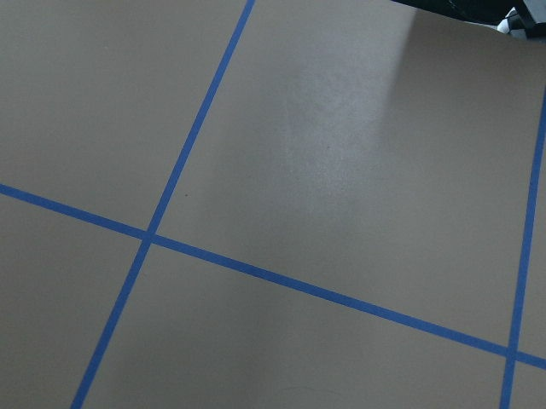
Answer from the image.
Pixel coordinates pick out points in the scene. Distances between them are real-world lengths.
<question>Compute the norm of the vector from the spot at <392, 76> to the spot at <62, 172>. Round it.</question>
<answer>Around 41 cm</answer>
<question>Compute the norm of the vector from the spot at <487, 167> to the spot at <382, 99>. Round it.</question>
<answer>Around 15 cm</answer>
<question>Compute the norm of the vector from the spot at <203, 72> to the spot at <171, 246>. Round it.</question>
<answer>Around 22 cm</answer>
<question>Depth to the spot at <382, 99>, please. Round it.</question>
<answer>Around 49 cm</answer>
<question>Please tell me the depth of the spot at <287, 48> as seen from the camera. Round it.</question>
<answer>Around 50 cm</answer>
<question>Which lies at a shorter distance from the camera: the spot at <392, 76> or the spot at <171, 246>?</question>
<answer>The spot at <171, 246></answer>
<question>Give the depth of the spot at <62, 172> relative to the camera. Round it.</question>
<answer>Around 44 cm</answer>
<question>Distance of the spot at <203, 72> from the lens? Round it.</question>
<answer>Around 49 cm</answer>
